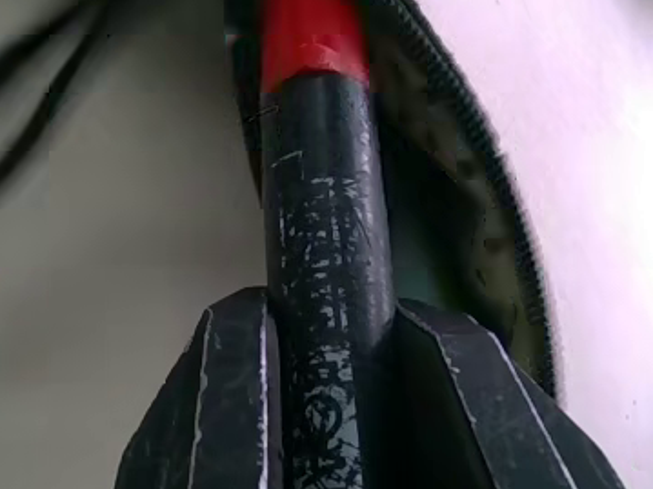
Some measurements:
Measure the red marker seen at x=310, y=191 to the surface at x=635, y=89, straight line. Report lengths in millimeters. Just the number.
=> 354
Measure the surface at x=415, y=51 to the surface at x=650, y=409, straight line. Report lengths in millimeters. Just the number.
=> 254
Measure the surface at x=590, y=277 to the surface at x=337, y=109, straight line. Report lengths in millimeters. Just the number.
=> 234
